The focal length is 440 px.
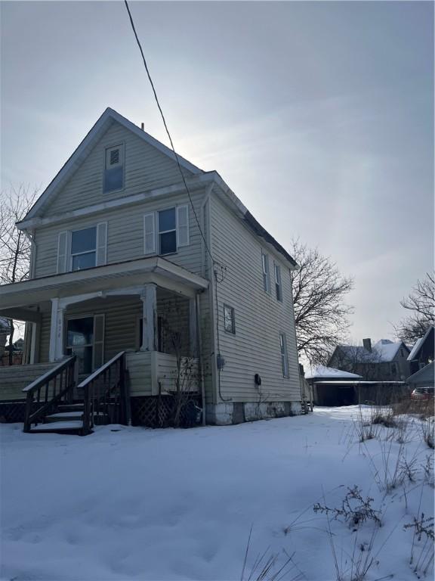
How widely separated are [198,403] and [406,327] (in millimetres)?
32930

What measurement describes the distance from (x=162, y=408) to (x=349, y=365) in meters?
51.5

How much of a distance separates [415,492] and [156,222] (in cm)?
1041

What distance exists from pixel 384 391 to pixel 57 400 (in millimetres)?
8389

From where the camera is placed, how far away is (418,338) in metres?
37.6

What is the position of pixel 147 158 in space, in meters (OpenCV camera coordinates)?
(-2.18, -4.11, 13.88)

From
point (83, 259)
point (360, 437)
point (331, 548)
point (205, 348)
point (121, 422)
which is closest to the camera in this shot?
point (331, 548)

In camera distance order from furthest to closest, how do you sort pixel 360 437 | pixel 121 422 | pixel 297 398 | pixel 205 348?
pixel 297 398, pixel 205 348, pixel 121 422, pixel 360 437

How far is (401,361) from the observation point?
2378 inches

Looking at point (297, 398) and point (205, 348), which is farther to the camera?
point (297, 398)

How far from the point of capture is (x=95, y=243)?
13977 mm

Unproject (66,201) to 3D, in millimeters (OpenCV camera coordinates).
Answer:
(-5039, -2953, 14805)

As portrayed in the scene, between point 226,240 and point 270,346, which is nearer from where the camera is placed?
point 226,240

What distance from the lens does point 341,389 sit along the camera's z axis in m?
36.6

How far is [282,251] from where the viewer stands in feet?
58.5

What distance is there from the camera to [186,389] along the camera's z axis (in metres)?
10.4

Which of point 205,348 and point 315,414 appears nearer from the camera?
point 205,348

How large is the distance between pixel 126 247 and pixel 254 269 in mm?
4571

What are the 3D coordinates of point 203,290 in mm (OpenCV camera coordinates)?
(-367, 10, 11680)

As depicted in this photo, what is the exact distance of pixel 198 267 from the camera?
39.6 ft

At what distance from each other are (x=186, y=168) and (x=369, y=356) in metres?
52.0

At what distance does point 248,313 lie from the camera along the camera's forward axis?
14.1 meters

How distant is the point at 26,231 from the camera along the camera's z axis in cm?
1516
